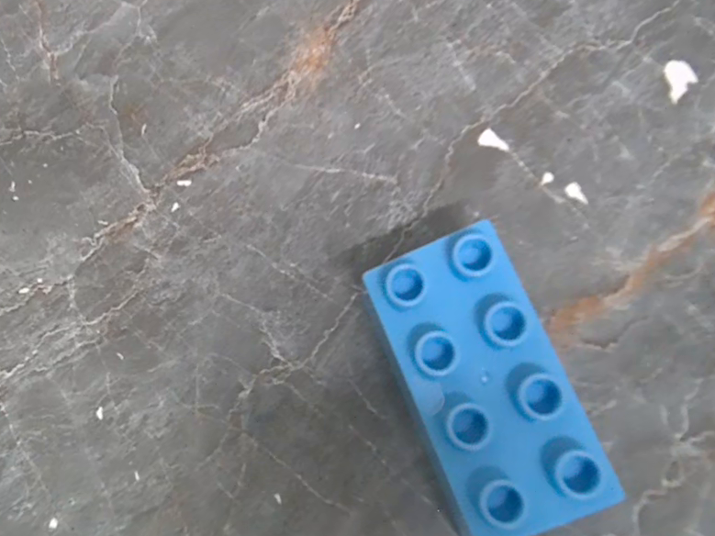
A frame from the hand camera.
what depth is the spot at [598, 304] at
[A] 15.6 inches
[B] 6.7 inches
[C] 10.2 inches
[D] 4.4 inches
[B] 6.7 inches
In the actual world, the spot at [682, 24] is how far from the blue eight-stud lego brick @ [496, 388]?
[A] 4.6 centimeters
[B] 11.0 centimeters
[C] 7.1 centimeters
[B] 11.0 centimeters
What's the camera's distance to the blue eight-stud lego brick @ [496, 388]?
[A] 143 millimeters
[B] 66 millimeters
[A] 143 millimeters
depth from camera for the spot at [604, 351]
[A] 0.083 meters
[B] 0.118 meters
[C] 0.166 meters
[C] 0.166 meters
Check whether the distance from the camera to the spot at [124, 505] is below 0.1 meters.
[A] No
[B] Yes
[A] No
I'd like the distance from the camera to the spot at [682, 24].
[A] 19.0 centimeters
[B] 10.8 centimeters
[A] 19.0 centimeters
